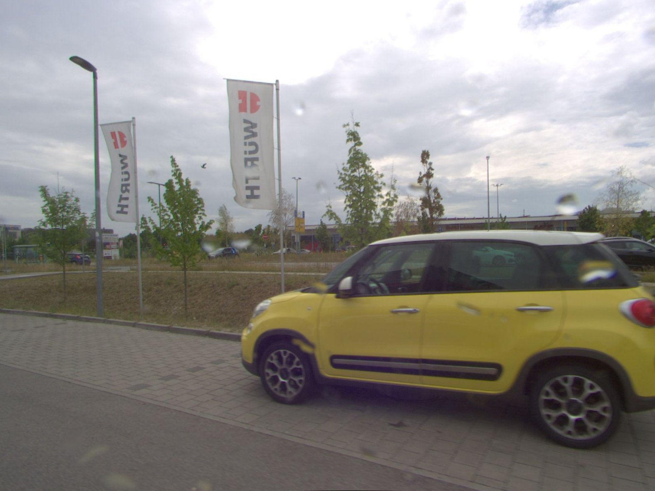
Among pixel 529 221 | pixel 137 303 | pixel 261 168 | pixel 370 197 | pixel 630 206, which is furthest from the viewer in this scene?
pixel 529 221

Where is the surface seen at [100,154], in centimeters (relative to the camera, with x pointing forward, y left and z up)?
(1051, 568, 219)

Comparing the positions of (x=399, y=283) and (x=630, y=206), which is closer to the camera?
(x=399, y=283)

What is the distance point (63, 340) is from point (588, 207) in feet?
140

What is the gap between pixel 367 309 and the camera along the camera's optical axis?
3.67m

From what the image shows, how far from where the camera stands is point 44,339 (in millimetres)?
7576

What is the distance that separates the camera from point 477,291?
3.33 meters

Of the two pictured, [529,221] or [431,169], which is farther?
[529,221]

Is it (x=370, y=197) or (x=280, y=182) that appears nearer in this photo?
(x=370, y=197)

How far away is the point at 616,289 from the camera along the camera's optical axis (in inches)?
116

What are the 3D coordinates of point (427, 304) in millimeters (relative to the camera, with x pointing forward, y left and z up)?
(3445, -876, -491)

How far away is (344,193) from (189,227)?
19.3ft

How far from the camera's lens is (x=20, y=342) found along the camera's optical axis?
741cm

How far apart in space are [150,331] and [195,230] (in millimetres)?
6377

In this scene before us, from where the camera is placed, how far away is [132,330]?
27.4ft

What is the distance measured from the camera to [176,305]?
17345 millimetres

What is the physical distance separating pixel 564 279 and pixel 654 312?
0.66 metres

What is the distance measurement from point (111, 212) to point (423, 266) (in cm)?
1669

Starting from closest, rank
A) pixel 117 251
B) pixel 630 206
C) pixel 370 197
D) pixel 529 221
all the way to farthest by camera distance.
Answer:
1. pixel 370 197
2. pixel 630 206
3. pixel 117 251
4. pixel 529 221

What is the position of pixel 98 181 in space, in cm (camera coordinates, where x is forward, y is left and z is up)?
(1038, 570, 152)

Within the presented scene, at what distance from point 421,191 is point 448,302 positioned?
16.0m

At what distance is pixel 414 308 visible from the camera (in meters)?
3.49

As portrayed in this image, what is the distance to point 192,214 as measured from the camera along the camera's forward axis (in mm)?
13473
